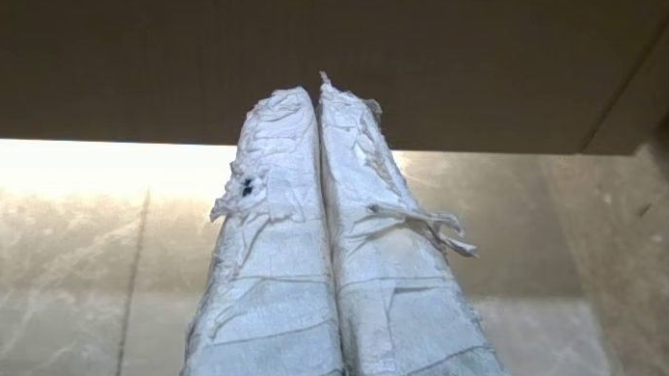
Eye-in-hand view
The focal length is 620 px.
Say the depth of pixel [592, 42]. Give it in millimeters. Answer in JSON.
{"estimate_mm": 572}

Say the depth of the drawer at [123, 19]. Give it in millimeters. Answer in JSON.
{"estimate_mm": 510}

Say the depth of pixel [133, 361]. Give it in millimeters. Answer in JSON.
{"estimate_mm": 728}

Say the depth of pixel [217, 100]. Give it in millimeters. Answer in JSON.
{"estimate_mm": 599}

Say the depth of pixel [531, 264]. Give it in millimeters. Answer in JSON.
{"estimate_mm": 876}

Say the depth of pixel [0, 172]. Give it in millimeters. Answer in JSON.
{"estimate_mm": 853}

